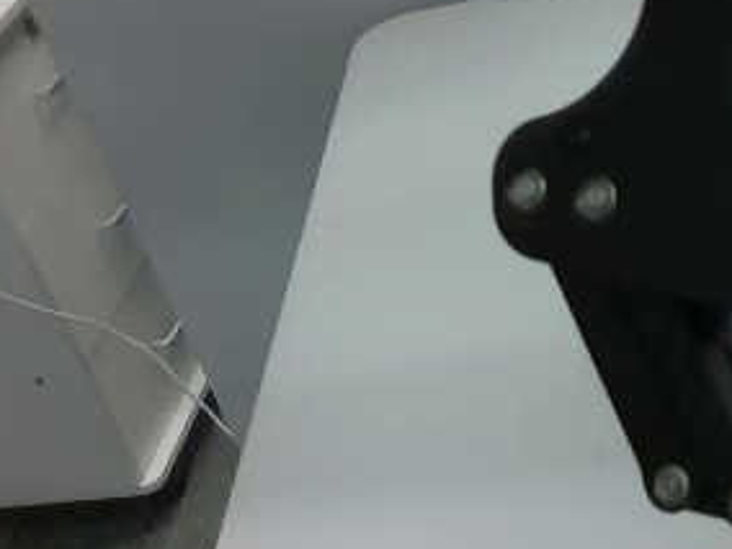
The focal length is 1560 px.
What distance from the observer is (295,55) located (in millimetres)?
810

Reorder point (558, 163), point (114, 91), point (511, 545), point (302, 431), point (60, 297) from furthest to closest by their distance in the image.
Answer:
point (60, 297) > point (114, 91) > point (302, 431) > point (511, 545) > point (558, 163)

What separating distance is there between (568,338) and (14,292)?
1.111m

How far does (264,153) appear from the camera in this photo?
0.849 m

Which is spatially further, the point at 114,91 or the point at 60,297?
the point at 60,297

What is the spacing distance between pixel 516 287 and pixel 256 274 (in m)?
0.362

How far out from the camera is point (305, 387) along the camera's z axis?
1.796ft

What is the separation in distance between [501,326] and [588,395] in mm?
54

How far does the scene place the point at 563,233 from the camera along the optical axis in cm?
20.4

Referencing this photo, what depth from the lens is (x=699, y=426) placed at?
0.205m

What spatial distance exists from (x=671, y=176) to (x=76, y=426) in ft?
4.955

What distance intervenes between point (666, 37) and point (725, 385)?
4.8 cm

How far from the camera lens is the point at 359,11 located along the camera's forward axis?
791mm

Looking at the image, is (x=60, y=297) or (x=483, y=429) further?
(x=60, y=297)

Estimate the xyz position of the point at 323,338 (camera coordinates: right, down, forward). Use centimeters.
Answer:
(-1.5, 2.3, 56.9)

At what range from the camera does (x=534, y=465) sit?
1.576ft

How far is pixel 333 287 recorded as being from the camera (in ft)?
1.950

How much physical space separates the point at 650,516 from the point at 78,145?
1265 millimetres

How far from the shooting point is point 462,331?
548 millimetres

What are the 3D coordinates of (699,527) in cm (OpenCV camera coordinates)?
(9.5, 7.2, 43.9)

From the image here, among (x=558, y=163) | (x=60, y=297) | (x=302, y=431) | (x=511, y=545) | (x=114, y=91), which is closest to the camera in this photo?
(x=558, y=163)

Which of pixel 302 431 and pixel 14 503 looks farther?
pixel 14 503

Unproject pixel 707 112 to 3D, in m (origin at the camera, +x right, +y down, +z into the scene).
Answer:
(0.042, -0.020, 0.190)
